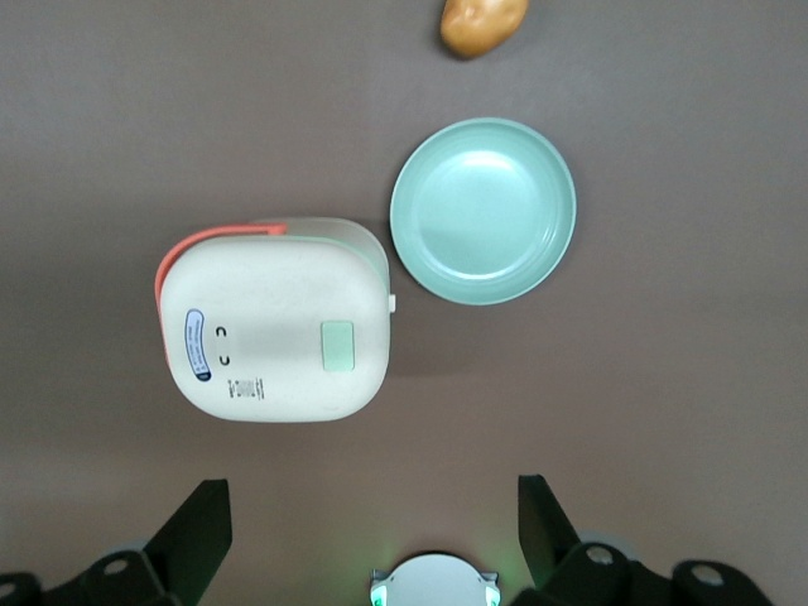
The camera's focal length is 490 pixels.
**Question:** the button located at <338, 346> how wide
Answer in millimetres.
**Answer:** It measures about 26 millimetres.

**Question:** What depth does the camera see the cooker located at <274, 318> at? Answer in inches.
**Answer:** I'd estimate 15.4 inches.

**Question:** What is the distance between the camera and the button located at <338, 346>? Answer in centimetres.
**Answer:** Around 39.9 centimetres.

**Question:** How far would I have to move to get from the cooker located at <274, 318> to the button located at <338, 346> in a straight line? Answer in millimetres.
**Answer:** Around 56 millimetres.

